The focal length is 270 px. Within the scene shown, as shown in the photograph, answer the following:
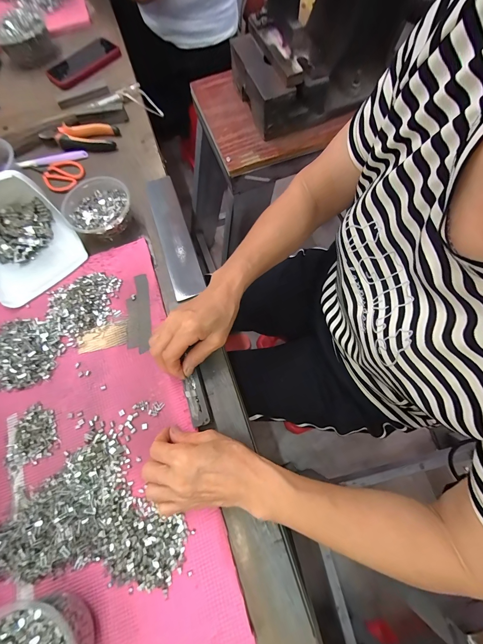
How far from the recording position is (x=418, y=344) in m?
0.239

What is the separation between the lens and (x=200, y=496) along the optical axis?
0.269 metres

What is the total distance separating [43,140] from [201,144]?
0.372 metres

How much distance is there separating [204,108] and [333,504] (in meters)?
0.768

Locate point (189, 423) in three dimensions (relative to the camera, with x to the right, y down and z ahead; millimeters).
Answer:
(-67, 131, 349)

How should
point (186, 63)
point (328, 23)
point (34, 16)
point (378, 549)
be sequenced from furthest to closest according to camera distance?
point (186, 63) → point (34, 16) → point (328, 23) → point (378, 549)

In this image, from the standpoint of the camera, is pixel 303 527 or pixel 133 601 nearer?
pixel 303 527

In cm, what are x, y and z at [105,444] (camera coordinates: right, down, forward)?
(-17.1, 15.4, 34.3)

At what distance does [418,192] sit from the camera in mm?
229

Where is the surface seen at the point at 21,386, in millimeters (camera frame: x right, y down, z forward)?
(-302, 89, 374)

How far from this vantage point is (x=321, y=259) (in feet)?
1.892

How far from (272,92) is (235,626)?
759 millimetres

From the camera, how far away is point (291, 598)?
0.296 meters

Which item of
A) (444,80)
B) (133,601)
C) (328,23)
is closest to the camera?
(444,80)

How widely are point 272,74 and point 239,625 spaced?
0.810 m

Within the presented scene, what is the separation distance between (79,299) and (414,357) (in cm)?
43.1

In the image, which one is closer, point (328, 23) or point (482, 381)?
point (482, 381)

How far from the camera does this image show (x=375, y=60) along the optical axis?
0.515m

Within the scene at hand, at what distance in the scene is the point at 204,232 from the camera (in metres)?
1.152

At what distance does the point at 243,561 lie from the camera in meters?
0.306

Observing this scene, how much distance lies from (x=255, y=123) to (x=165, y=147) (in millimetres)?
915

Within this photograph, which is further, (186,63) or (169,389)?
(186,63)

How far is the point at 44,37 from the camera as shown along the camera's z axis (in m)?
0.652
